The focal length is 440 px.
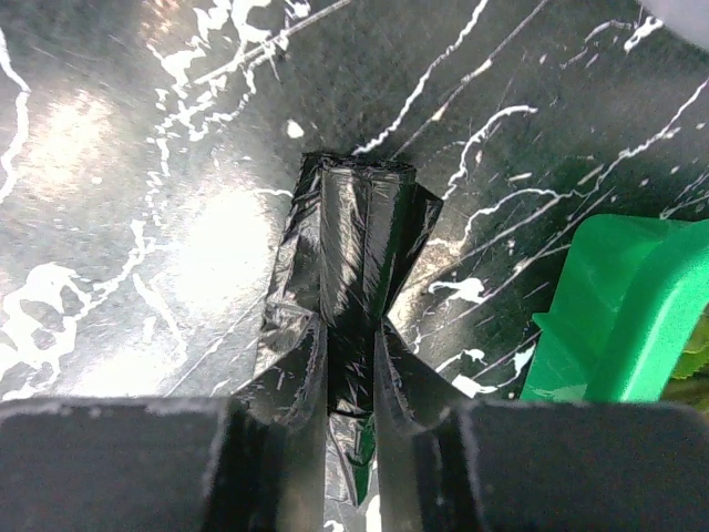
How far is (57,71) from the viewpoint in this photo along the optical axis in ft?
0.40

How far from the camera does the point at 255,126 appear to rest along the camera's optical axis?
0.13m

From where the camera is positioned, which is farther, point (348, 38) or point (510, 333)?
point (510, 333)

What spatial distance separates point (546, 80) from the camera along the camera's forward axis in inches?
5.18

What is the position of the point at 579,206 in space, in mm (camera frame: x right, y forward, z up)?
(77, 150, 22)

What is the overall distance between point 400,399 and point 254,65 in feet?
0.33

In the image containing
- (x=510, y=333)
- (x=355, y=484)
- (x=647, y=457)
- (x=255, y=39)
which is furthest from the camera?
(x=510, y=333)

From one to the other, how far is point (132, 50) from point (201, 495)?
128mm

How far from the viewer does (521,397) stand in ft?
0.58

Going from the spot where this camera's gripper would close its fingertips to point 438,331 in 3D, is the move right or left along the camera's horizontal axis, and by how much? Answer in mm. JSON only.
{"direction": "right", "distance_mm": 32}

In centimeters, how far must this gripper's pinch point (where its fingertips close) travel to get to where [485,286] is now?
5.2

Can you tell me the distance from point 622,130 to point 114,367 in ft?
0.65

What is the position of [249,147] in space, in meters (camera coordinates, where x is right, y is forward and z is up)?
(-0.034, 0.133, 0.038)

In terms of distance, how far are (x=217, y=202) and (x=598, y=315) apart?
0.396ft

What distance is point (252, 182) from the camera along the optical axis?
5.42 inches

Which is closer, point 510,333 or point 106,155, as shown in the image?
point 106,155

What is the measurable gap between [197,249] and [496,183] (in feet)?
0.34

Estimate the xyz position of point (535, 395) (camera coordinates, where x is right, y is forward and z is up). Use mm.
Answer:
(67, 164, -47)

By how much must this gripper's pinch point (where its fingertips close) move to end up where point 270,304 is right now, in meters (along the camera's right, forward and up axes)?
(-0.029, 0.005, 0.007)

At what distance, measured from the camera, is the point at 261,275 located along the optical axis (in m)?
0.15

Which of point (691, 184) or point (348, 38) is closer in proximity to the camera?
point (348, 38)

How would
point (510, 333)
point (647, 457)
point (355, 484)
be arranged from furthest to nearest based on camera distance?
1. point (510, 333)
2. point (355, 484)
3. point (647, 457)

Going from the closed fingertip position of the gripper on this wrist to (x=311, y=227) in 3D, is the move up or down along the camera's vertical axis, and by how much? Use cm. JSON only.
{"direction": "up", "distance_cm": 3.3}

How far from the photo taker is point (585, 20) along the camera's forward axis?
4.94 inches

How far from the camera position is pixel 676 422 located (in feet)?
0.11

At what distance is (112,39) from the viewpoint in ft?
0.39
